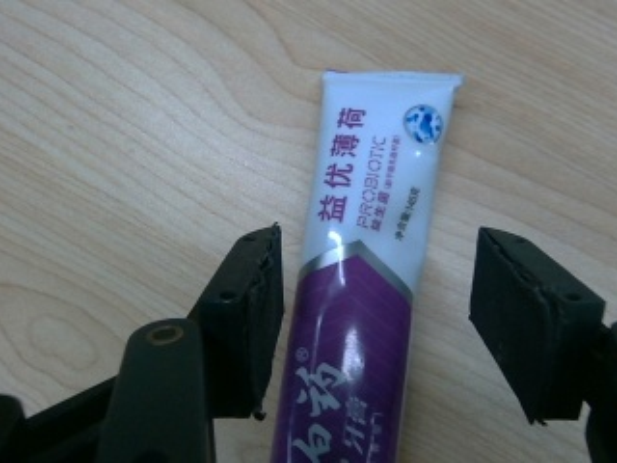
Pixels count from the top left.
depth reading for the spot at pixel column 612, row 68	14.0 centimeters
the spot at pixel column 87, row 209 distance to camera	14.7 centimeters
the spot at pixel column 481, row 29 camera distance	14.7 centimeters
the spot at pixel column 18, row 286 depth from viewpoint	14.5 centimeters
